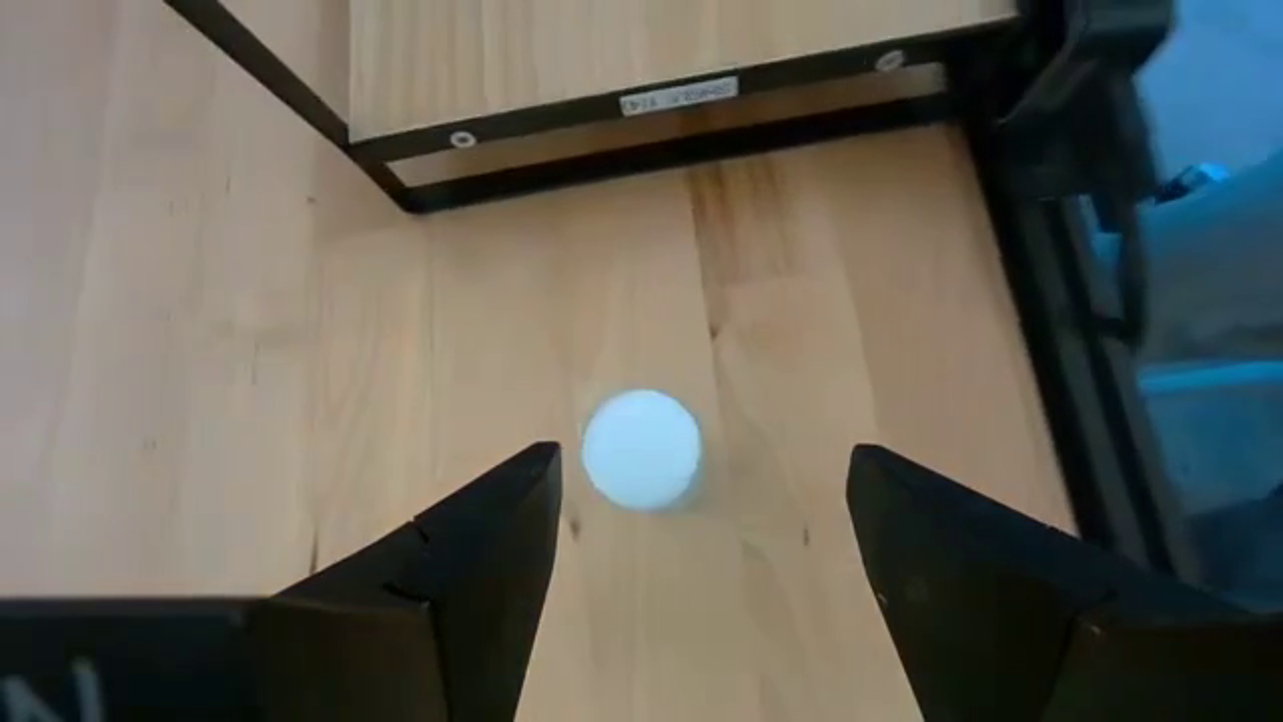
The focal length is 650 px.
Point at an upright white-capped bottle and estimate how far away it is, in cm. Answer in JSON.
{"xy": [642, 446], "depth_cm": 14.4}
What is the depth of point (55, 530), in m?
0.223
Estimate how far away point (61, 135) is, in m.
0.272
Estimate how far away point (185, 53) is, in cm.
27.7
